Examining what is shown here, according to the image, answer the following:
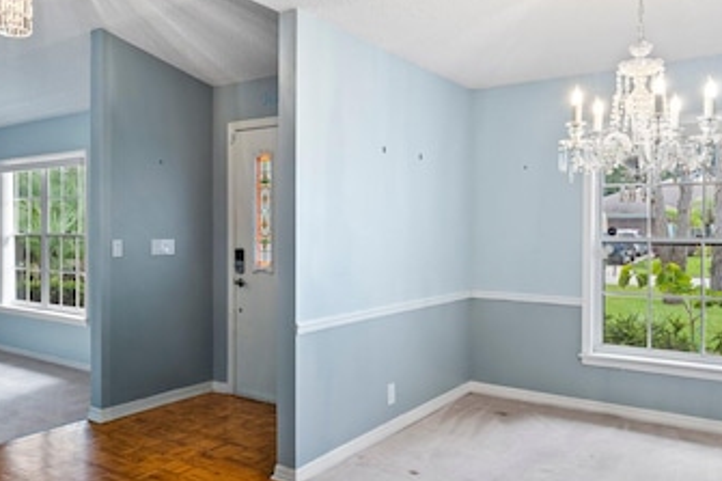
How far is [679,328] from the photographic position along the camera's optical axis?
4.32 meters

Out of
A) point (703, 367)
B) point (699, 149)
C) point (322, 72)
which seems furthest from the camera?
point (703, 367)

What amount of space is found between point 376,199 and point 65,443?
2482mm

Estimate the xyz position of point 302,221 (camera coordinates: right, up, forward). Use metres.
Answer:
(-0.32, 0.10, 3.20)

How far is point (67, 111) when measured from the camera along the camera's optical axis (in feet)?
19.4

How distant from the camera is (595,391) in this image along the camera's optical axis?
446cm

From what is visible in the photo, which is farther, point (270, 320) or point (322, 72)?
point (270, 320)

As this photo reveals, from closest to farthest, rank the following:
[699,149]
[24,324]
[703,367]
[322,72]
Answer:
1. [699,149]
2. [322,72]
3. [703,367]
4. [24,324]

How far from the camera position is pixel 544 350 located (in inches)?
183

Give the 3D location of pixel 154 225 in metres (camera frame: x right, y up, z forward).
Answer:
(-1.60, 0.12, 4.55)

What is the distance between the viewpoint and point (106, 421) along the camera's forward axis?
162 inches

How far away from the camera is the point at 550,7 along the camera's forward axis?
10.6 ft

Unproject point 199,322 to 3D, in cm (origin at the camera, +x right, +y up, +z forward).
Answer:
(-135, -67, 492)

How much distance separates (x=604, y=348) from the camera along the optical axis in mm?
4503

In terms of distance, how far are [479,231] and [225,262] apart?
208 cm

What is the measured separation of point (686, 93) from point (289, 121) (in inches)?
107

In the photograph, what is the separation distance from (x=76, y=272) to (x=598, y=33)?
516cm

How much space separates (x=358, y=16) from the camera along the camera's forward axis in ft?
10.8

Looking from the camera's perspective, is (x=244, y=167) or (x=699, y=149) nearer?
(x=699, y=149)

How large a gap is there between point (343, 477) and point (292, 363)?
2.19 ft

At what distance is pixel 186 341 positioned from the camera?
189 inches

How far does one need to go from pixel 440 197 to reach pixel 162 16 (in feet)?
7.49

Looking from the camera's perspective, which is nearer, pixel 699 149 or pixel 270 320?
pixel 699 149
